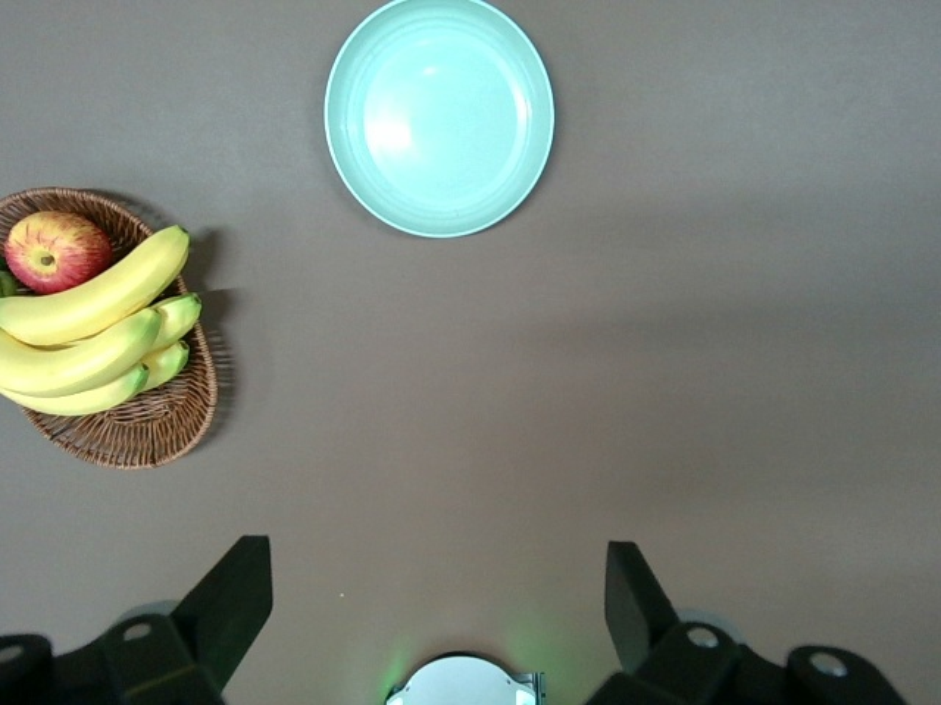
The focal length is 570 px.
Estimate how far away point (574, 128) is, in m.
0.518
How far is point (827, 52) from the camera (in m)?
0.502
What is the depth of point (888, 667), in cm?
71.7
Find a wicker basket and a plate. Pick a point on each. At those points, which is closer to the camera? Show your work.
Wicker basket: pixel (162, 425), depth ≈ 58.8 cm
Plate: pixel (438, 113), depth ≈ 50.9 cm
Depths: 50.9 < 58.8
Closer to the camera: plate
